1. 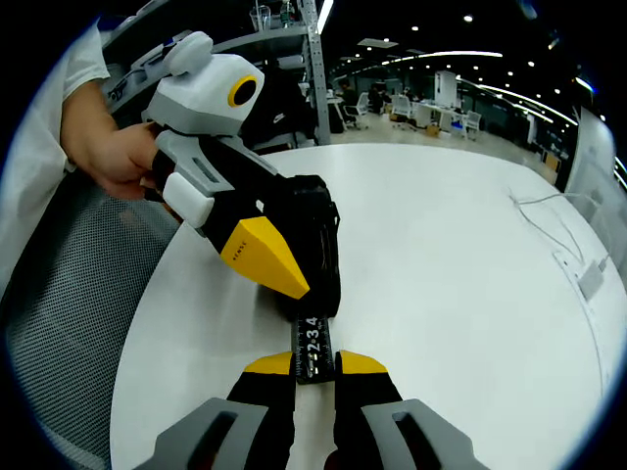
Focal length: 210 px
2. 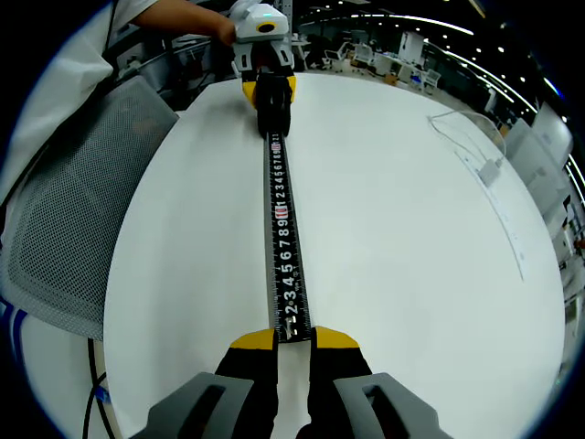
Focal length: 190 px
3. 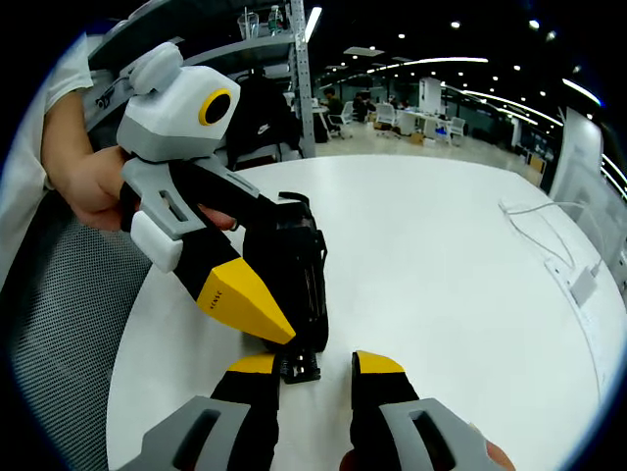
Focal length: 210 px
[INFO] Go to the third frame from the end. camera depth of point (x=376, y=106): 3.9 meters
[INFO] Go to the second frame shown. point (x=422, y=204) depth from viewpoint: 0.2 meters
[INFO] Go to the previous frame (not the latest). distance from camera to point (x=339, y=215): 0.2 meters
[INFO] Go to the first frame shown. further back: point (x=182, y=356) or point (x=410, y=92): Point (x=410, y=92)
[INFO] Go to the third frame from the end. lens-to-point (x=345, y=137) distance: 2.9 meters
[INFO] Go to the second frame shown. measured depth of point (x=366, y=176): 0.2 meters
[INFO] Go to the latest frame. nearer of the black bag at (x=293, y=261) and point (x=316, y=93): The black bag at (x=293, y=261)
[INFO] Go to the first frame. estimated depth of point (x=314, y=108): 0.8 meters
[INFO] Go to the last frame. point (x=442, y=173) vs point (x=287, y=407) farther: Point (x=442, y=173)
